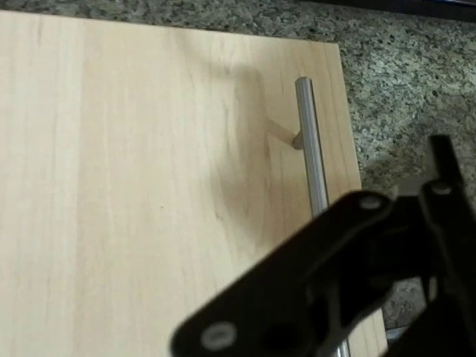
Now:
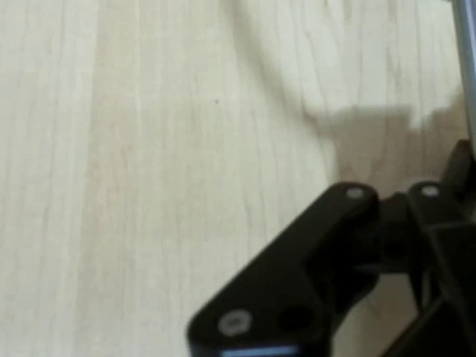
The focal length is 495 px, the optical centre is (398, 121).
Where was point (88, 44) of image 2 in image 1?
[74, 173]
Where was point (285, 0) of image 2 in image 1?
[203, 145]
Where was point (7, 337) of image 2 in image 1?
out of view
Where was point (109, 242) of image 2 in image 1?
[93, 298]
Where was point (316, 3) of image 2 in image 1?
[222, 147]
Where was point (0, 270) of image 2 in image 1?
[19, 321]
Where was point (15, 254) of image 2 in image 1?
[29, 310]
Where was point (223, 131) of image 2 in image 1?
[165, 226]
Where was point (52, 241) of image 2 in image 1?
[55, 300]
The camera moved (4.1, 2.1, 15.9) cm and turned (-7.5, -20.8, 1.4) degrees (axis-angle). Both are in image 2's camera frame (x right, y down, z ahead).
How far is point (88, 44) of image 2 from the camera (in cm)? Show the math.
In image 1: (74, 173)
Lens distortion: small
Without the rotation = (74, 173) rotated by (7.5, 20.8, -1.4) degrees = (291, 109)
Shift in x = 291 - 88 = 203 px
Pixels from centre = 291 - 398 = -107 px
Depth = (focal length * move right - pixels from centre * move ahead) / shift = (495 * 4.1 - (-107) * 15.9) / 203 = (2029.5 - (-1701.3)) / 203 = 3730.8 / 203 = 18.4 cm
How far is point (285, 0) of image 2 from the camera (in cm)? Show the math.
In image 1: (203, 145)
Lens distortion: small
Without the rotation = (203, 145) rotated by (7.5, 20.8, -1.4) degrees = (392, 82)
Shift in x = 392 - 285 = 107 px
Pixels from centre = 392 - 398 = -6 px
Depth = (focal length * move right - pixels from centre * move ahead) / shift = (495 * 4.1 - (-6) * 15.9) / 107 = (2029.5 - (-95.4)) / 107 = 2124.9 / 107 = 19.9 cm
